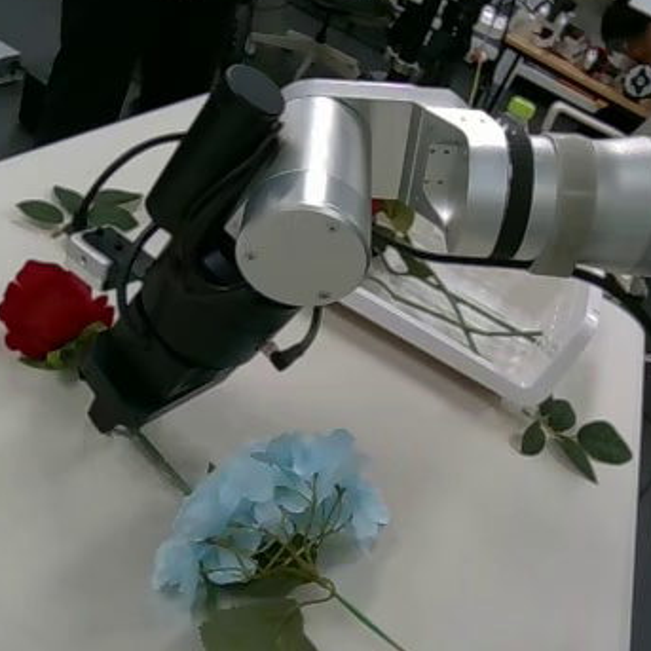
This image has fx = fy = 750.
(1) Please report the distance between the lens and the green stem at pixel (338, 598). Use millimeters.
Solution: 500
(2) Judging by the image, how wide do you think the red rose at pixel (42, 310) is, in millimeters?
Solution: 64
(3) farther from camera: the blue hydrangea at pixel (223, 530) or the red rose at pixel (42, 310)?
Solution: red rose
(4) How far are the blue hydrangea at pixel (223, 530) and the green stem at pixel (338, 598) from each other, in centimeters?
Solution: 10.3
